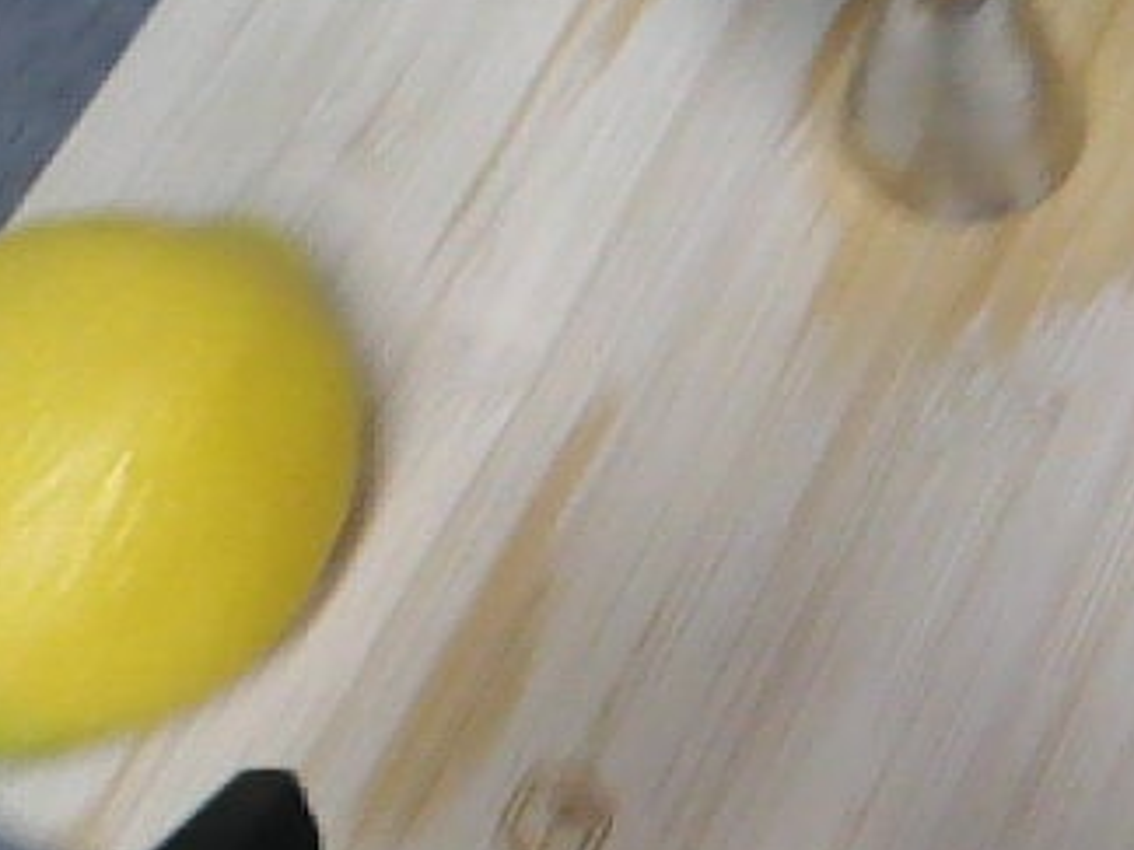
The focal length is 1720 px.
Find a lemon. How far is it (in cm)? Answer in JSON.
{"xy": [99, 452], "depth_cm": 21.4}
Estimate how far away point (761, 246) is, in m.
0.286
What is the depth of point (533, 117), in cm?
29.9
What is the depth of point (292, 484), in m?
0.228
